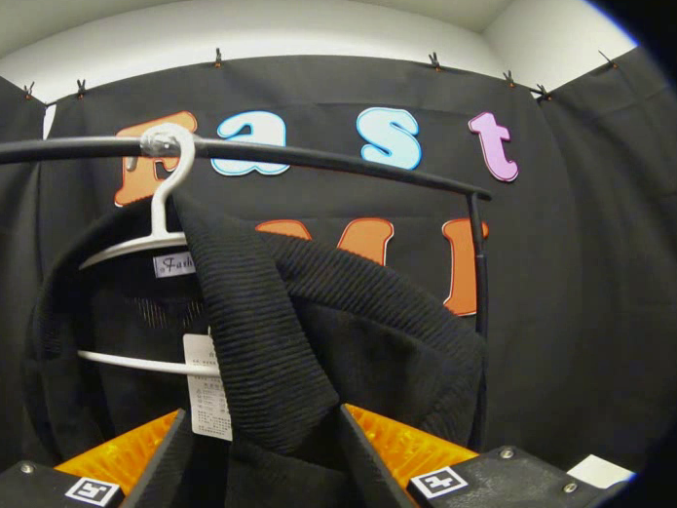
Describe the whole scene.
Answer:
A dark ribbed garment with a label and a white tag hangs on a white hanger from a black rack. Behind it, black fabric covers the walls, held up by clips along the top and decorated with orange, light blue and purple letters. Two gripper fingers with orange pads and black-and-white square markers reach in from the bottom of the view.
Distance of point (418, 128) from the lens?
Answer:
approx. 37.7 inches
Tell me how far into the scene the black ribbed knit jacket at (304, 336) sits, measured from the camera.
Answer:
approx. 6.1 inches
Quick one: depth of the black rail at (21, 151)?
Answer:
approx. 4.8 inches
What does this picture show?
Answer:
A black ribbed garment hangs on a white hanger from a dark rail, with a gripper's orange-padded fingers in front of it and colourful letters on a black backdrop behind.
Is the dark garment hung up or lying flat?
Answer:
Hung up
